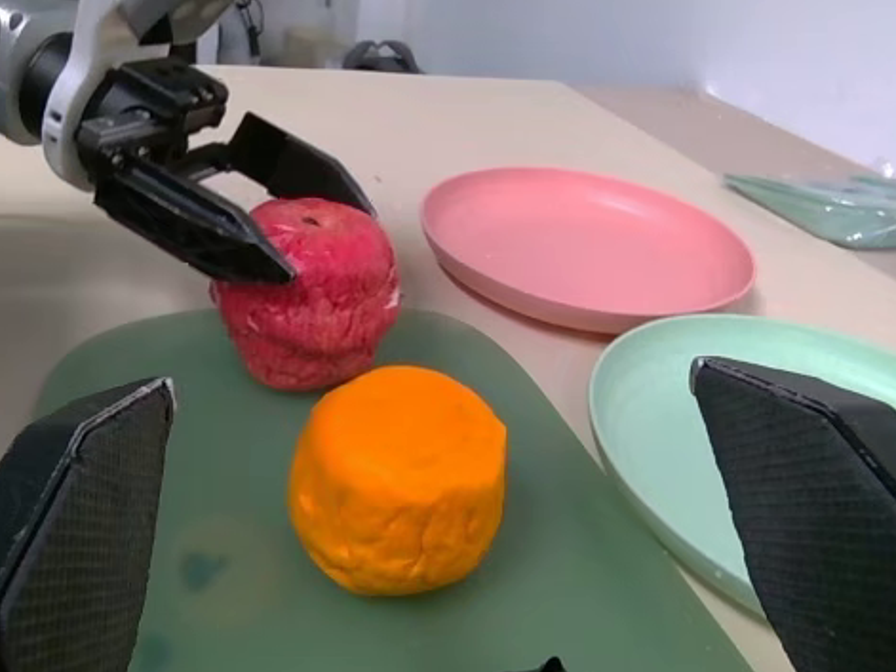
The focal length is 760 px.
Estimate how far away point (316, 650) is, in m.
0.219
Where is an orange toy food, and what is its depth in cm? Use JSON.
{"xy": [398, 473], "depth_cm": 21.0}
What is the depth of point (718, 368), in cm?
9.5
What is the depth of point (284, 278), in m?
0.277
